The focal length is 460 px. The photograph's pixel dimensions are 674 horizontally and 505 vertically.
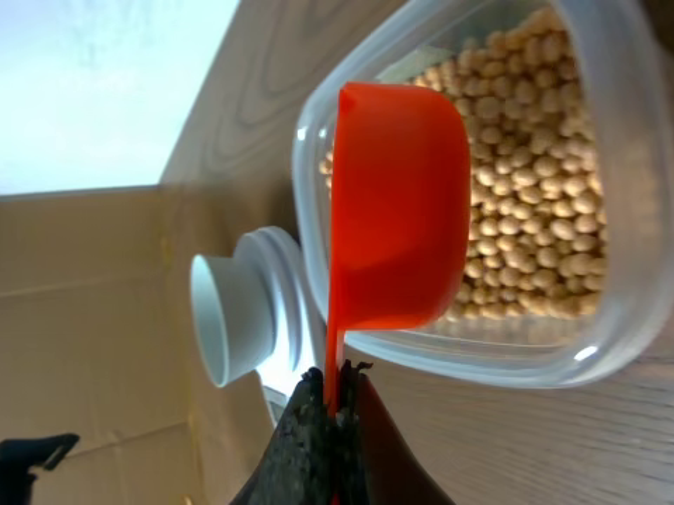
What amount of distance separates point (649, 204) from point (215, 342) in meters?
0.416

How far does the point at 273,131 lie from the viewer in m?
0.441

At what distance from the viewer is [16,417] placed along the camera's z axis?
97.8cm

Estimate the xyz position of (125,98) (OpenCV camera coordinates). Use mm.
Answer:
(-308, -224, 648)

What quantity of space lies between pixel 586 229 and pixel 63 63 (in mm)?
603

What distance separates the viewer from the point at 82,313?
1.060m

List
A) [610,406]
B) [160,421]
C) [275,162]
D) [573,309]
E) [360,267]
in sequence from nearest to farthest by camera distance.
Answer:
[360,267]
[573,309]
[610,406]
[275,162]
[160,421]

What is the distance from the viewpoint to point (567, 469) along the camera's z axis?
204mm

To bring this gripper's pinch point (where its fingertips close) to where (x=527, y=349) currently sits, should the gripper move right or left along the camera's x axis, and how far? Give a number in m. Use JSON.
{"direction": "right", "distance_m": 0.058}

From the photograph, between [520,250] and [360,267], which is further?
[520,250]

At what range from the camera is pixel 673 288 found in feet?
0.324

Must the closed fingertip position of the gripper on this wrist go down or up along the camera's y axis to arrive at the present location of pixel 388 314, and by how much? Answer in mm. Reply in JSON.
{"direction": "up", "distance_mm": 21}

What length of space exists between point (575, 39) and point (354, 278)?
0.070m

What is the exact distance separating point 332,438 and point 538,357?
75 millimetres

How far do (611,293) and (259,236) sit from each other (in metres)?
0.341

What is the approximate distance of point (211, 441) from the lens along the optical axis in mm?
943

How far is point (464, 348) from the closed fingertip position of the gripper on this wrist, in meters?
0.075

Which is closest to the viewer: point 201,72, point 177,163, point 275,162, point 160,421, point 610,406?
point 610,406

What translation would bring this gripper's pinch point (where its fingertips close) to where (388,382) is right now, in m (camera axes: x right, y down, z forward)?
(0.039, 0.056, 0.224)

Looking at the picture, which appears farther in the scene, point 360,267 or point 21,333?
point 21,333

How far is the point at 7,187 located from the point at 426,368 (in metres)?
1.135

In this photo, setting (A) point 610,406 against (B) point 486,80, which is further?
(A) point 610,406

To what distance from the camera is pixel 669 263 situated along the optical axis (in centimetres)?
9.7

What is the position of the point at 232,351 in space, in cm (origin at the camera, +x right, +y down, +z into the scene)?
(-8.4, 7.9, 36.4)

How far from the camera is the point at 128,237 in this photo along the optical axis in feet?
3.692

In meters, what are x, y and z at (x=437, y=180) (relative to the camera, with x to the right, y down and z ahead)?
(0.021, -0.015, 0.095)

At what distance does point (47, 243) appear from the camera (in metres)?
1.040
